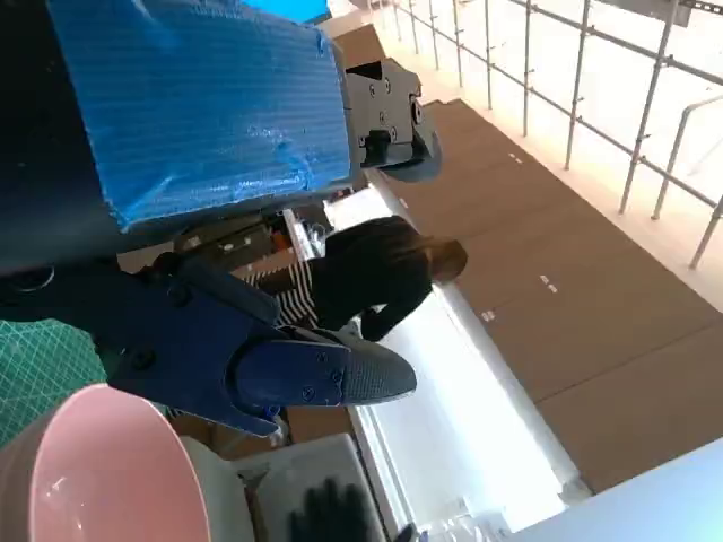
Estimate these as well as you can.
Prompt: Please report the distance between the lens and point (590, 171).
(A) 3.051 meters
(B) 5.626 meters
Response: (A)

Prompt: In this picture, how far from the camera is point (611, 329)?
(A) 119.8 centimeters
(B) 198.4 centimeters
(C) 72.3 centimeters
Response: (B)

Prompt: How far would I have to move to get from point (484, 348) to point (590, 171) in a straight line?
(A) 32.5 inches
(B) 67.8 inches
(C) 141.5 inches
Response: (B)

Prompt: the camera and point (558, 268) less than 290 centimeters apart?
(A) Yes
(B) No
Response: (A)

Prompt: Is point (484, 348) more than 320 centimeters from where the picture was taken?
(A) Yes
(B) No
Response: (B)

